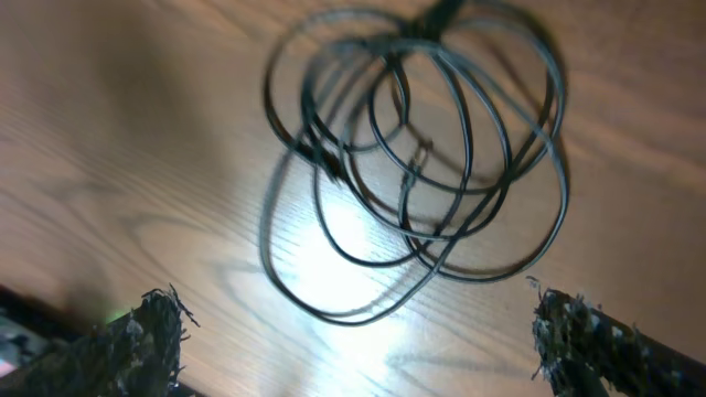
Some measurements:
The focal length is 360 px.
farthest of point x=160, y=126 and point x=320, y=19 = point x=160, y=126
extra camera distance point x=305, y=212 compared to point x=172, y=344 (m) = 0.225
point x=243, y=132 farther than point x=598, y=207 by (m) = 0.057
depth of point x=503, y=223 (m) = 0.276
range point x=172, y=344 to point x=160, y=126 (m) = 0.294
